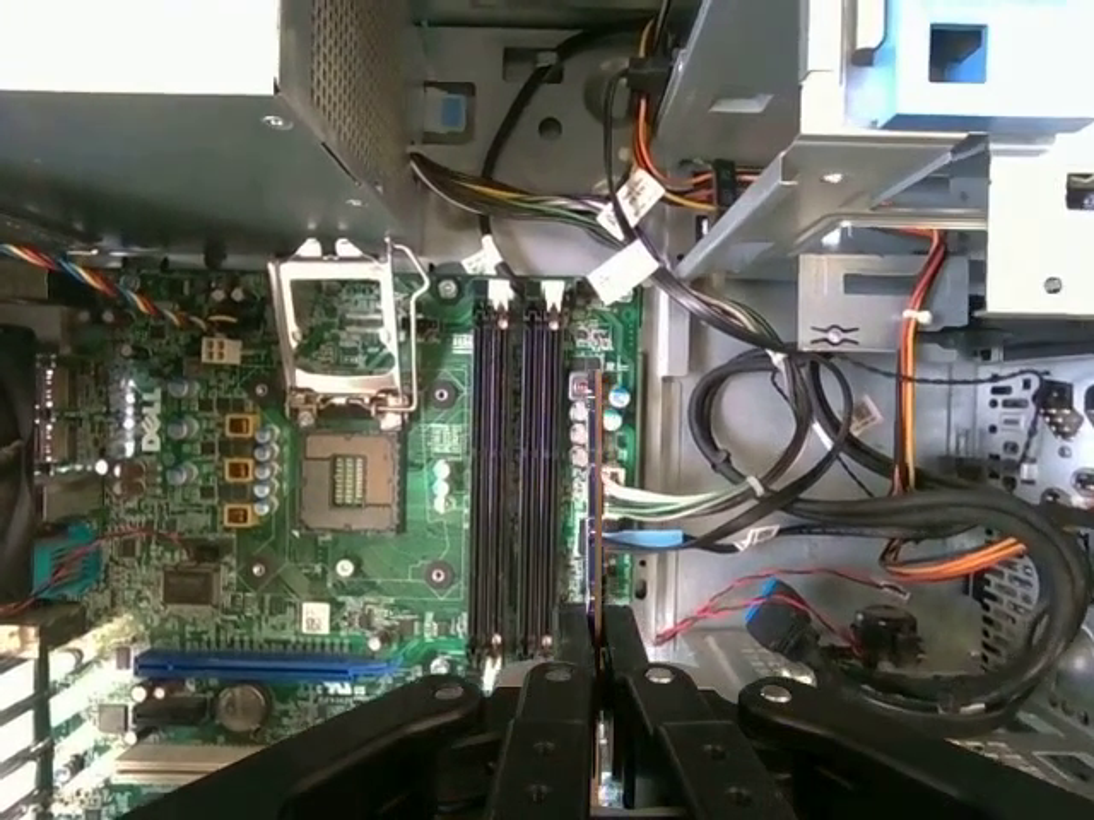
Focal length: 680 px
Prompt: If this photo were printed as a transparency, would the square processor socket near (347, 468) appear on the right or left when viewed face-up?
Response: left

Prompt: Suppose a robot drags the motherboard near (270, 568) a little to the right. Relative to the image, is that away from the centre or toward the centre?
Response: toward the centre

